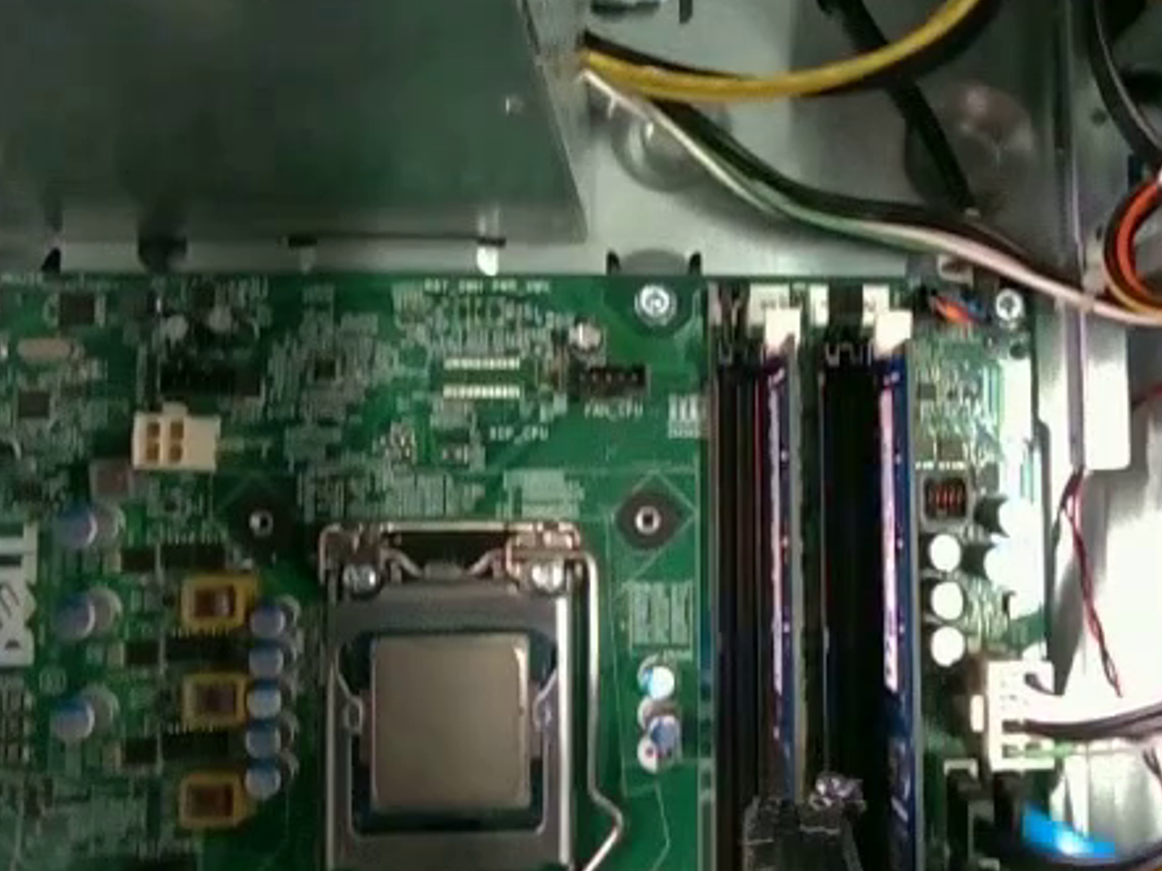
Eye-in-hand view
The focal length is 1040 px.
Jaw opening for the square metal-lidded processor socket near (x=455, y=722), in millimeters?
The square metal-lidded processor socket near (x=455, y=722) has a width of 31 mm.
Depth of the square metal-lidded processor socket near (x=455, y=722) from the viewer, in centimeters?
The z-distance from the camera to the square metal-lidded processor socket near (x=455, y=722) is 19.7 cm.
